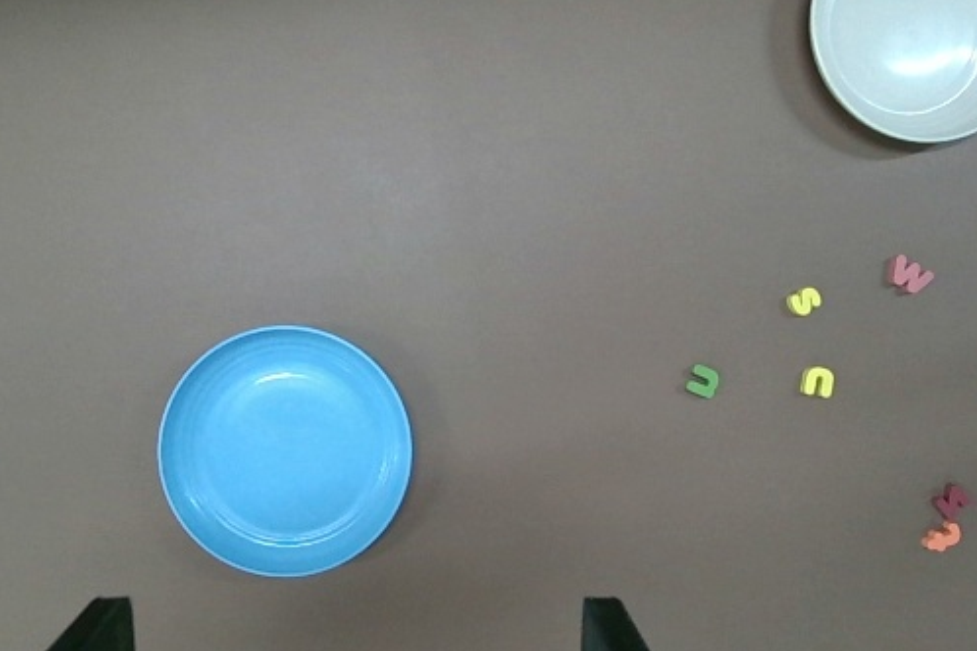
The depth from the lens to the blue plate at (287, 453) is 61.0 centimetres.
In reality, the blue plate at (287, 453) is 19.9 centimetres wide.
